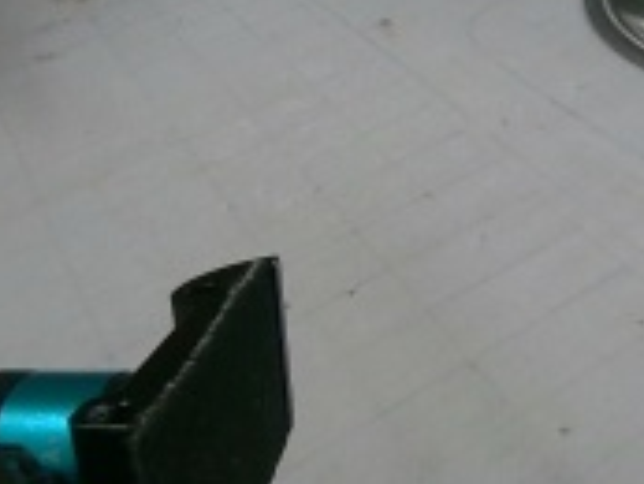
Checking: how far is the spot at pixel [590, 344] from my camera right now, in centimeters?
18 centimeters or so.
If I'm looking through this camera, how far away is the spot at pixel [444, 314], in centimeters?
20 centimeters.
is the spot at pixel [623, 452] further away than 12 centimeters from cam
yes
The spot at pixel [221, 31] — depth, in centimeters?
The camera is 34 centimeters from the spot at pixel [221, 31].
